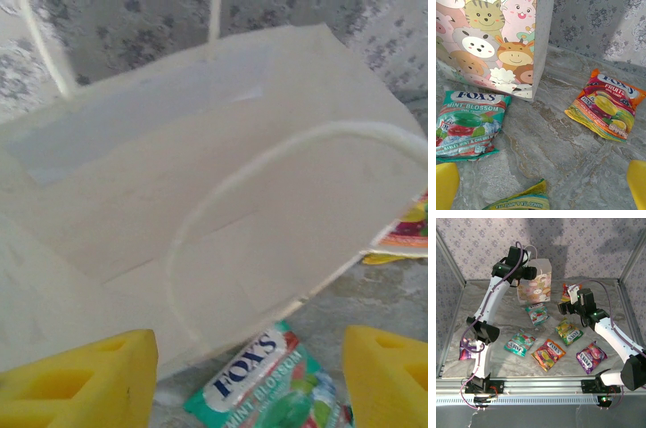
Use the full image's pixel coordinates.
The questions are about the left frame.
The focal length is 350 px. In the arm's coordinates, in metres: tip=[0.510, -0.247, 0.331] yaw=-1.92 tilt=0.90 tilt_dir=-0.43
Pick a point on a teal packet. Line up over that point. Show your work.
Teal packet: pixel (265, 383)
Where the gripper would land: (218, 372)
Offset right in the picture ≈ 0.046 m
Offset up in the picture ≈ -0.010 m
Picture right, in the arm's axes = (cos(yaw), sin(yaw)) = (cos(-1.92), sin(-1.92)) = (-0.342, -0.940)
Picture up, in the arm's axes = (-sin(yaw), cos(yaw)) = (0.940, -0.342)
Move = offset right · picture right + offset up · picture up = 0.046 · (-0.342, -0.940) + (-0.010) · (0.940, -0.342) = (-0.025, -0.040) m
Goal = tip + move = (0.510, -0.247) + (-0.025, -0.040) = (0.485, -0.287) m
Length of the move = √((-0.025)² + (-0.040)²) = 0.047 m
Lined up before moving (within 0.02 m)? 0.047 ≥ 0.02, so no
